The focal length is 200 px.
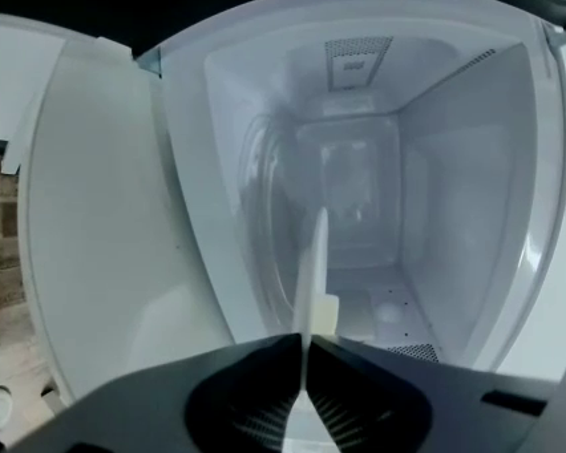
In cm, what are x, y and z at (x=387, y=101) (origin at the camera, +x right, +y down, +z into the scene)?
(14.4, -18.1, 23.9)

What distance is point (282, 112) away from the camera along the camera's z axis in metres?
0.20

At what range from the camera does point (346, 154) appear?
31.5 cm

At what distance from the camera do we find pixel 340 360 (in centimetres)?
6.9

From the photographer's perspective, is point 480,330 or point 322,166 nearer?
point 480,330

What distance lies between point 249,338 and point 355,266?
27.8 centimetres

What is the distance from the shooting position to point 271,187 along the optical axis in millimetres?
163

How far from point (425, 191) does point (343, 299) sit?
197 mm

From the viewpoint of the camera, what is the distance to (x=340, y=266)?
1.200ft

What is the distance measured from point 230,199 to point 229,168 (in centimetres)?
1.7

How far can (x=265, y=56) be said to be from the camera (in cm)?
10.4

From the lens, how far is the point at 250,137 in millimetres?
133

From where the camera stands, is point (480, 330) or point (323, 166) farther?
point (323, 166)

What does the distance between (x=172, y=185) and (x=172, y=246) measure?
3.7 cm

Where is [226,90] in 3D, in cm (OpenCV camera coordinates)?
(-3.3, -7.7, 10.2)

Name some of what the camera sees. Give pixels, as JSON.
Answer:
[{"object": "plate", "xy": [312, 279]}]

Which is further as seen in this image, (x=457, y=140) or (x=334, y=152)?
(x=334, y=152)

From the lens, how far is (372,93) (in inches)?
9.09
